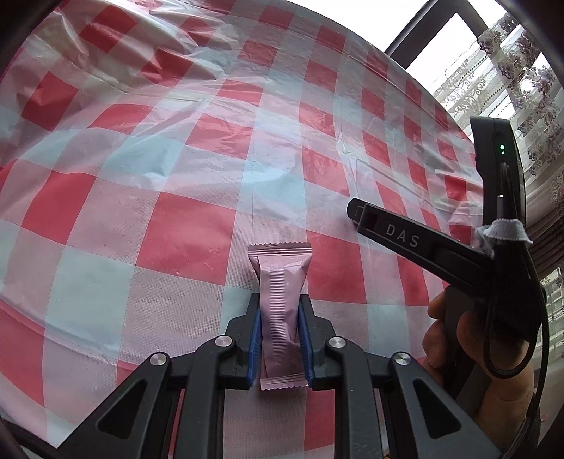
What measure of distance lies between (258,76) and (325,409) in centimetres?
38.7

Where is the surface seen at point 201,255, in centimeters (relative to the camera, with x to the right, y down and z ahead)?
(-4.7, 0.7, 12.7)

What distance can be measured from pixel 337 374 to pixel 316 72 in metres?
0.40

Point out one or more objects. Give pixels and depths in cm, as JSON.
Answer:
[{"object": "long pink snack sachet", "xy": [280, 300], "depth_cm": 10.6}]

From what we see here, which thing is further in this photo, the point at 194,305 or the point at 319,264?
the point at 319,264

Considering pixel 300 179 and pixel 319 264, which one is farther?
pixel 300 179

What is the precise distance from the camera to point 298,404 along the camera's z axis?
0.355ft

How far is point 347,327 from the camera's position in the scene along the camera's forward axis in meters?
0.15

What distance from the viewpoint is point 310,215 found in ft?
0.59

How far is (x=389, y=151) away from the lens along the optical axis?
31.4cm

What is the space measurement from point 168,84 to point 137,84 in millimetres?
42

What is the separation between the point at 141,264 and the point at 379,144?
364 mm

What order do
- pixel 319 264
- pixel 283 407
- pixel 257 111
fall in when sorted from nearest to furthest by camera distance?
pixel 283 407 < pixel 319 264 < pixel 257 111

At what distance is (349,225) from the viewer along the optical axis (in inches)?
7.63

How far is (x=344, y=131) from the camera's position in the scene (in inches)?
11.06

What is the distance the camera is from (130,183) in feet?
0.41

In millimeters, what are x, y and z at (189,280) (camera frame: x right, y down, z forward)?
(-52, 21, 118)

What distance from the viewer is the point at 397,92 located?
325 mm
